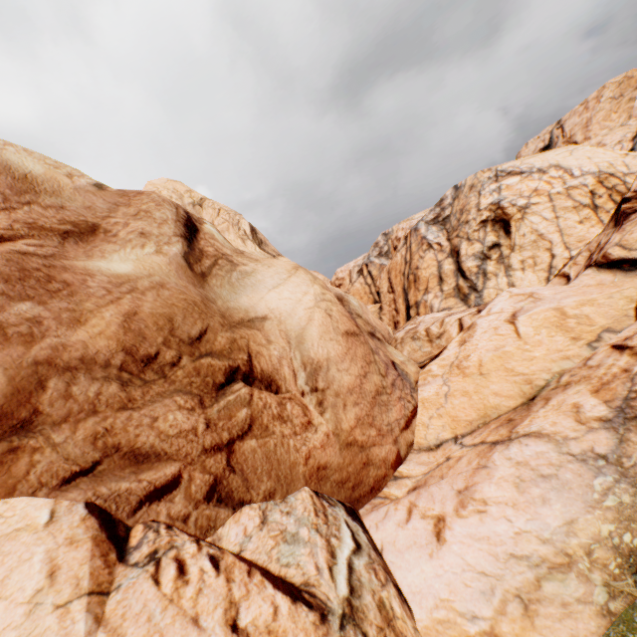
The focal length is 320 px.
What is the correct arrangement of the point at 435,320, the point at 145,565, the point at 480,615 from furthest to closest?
1. the point at 435,320
2. the point at 480,615
3. the point at 145,565

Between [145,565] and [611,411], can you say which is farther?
[611,411]

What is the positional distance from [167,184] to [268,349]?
1412 cm

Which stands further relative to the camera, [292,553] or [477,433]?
[477,433]

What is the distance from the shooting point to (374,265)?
42.5m

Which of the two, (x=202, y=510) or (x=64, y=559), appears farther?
(x=202, y=510)

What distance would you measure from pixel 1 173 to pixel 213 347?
5.87 metres

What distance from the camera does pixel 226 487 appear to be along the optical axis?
6.33m

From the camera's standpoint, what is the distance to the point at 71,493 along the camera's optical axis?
5.00 m

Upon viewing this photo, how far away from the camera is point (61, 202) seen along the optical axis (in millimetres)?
7441

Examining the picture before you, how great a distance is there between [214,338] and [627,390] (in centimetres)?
870

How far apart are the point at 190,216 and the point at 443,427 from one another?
10.2 meters

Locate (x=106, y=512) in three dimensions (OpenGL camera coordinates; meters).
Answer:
(-3.44, -3.15, -5.18)

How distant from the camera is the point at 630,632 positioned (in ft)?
16.6

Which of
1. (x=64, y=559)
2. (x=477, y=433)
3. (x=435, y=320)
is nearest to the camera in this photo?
(x=64, y=559)

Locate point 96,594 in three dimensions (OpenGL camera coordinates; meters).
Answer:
(-2.84, -3.53, -4.07)

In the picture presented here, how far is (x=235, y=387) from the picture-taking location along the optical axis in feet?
22.4

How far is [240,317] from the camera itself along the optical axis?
27.4ft

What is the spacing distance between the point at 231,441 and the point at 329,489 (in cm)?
302

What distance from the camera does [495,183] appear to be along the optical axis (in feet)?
75.8

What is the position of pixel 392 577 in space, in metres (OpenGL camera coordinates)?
(1.43, -5.00, -6.14)

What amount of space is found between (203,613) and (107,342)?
452cm

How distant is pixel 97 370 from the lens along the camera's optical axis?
564 cm
